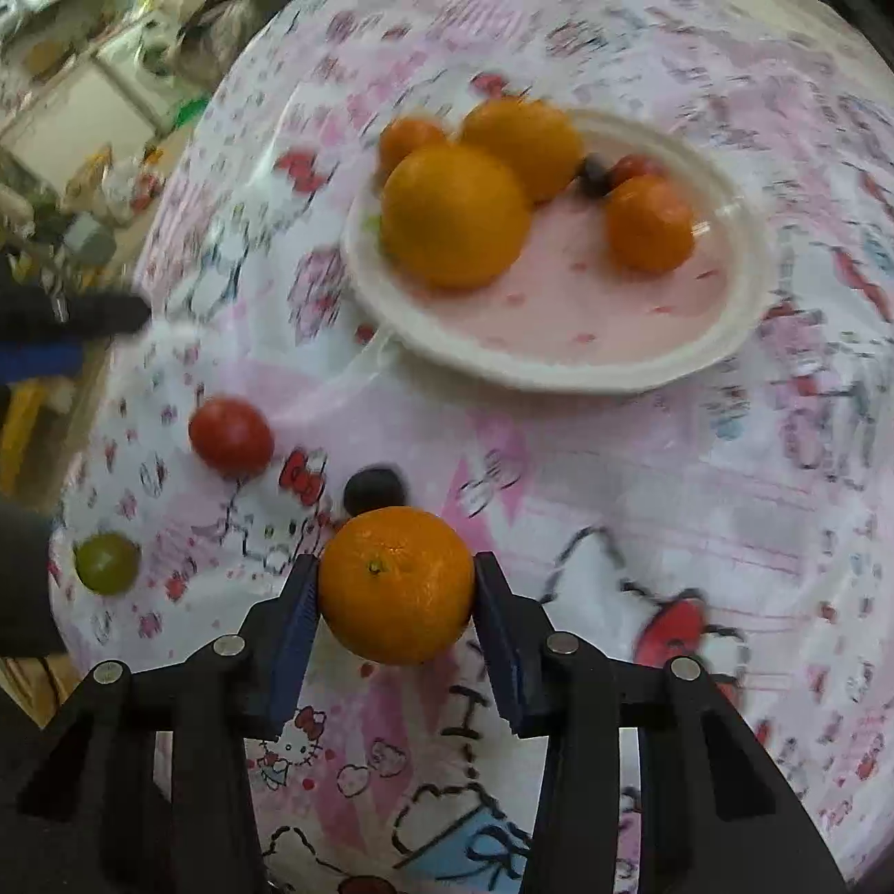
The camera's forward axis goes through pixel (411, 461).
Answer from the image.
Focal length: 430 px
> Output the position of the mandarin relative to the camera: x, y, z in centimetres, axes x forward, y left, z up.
10.1, 0.0, -3.1
